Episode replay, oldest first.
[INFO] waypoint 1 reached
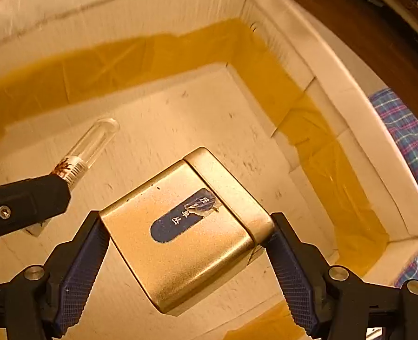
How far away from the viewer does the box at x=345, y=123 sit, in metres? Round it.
0.18 m
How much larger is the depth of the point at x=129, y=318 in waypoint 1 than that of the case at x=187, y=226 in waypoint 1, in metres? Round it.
0.11 m
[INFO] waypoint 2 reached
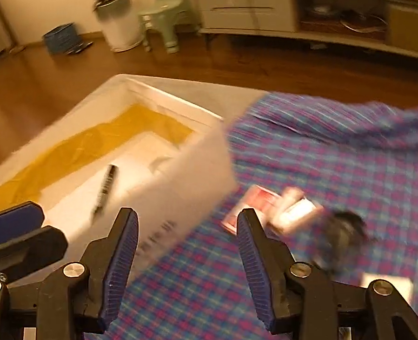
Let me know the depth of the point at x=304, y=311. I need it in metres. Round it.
0.06 m
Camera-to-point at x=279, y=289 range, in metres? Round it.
0.07 m
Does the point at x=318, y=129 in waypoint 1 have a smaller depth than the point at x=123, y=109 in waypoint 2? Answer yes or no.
yes
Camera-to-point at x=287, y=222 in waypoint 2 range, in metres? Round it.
0.31 m
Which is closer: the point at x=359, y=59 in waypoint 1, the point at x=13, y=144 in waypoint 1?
the point at x=13, y=144 in waypoint 1
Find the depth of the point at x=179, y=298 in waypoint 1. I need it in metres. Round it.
0.09 m
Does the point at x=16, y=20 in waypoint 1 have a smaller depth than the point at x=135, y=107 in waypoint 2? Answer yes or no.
yes
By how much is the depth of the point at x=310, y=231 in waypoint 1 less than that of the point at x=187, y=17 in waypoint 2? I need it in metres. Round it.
1.61 m
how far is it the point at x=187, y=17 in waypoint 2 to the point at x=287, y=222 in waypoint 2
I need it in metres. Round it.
1.94 m
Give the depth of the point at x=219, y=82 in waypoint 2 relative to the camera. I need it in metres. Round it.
1.47 m
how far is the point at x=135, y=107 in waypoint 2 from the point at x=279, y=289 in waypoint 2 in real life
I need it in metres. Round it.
0.43 m
